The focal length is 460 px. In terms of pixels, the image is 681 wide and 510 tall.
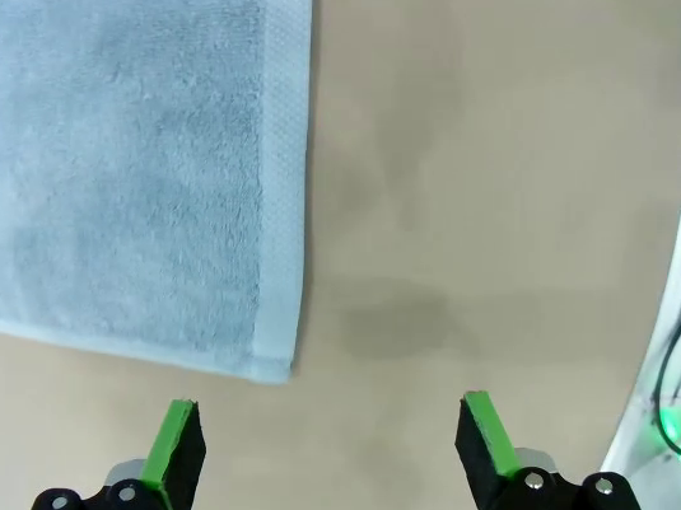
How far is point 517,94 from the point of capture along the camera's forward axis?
0.160m

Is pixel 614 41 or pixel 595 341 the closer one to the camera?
pixel 614 41

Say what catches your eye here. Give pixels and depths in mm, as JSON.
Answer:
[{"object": "table", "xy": [497, 159], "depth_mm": 168}, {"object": "towel", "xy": [102, 159], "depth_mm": 178}]

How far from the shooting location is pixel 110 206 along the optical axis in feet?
0.604

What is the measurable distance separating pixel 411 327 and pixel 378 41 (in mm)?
115

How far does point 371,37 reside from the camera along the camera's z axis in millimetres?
158

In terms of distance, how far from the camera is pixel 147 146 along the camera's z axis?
176mm

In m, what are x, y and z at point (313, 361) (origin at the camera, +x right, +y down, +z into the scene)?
(-0.012, 0.047, 0.200)

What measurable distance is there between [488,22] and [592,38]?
0.044 m

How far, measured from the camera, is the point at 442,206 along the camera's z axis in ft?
0.575

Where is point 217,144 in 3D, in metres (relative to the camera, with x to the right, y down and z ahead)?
(-0.048, -0.044, 0.174)

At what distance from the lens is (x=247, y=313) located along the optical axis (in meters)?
0.194

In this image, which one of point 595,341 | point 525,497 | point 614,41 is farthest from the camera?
point 595,341

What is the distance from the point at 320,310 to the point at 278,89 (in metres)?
0.091

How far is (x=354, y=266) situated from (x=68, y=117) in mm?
142

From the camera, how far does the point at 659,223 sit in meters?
0.169

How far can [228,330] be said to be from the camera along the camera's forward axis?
0.648ft

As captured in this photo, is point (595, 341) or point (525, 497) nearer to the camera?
point (525, 497)
